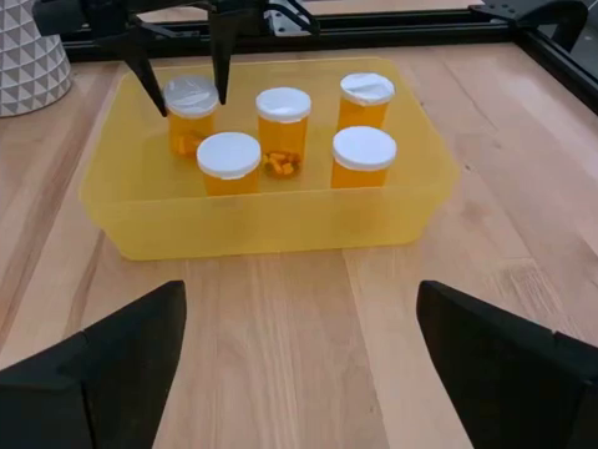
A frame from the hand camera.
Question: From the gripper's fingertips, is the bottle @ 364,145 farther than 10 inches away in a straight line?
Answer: No

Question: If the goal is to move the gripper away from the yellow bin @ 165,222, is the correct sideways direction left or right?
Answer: right

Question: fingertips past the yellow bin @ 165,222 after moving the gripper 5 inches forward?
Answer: No

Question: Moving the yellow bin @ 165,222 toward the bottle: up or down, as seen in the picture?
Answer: up

